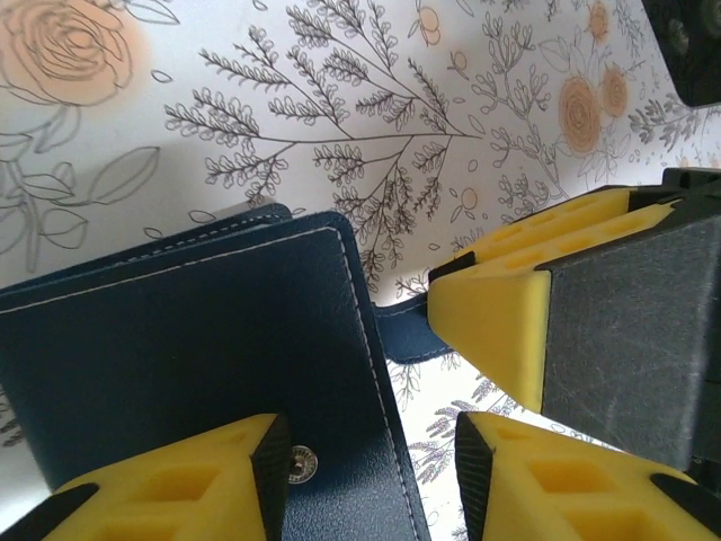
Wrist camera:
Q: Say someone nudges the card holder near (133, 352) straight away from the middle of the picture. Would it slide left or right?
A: left
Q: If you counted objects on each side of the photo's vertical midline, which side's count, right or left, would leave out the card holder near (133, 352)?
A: right
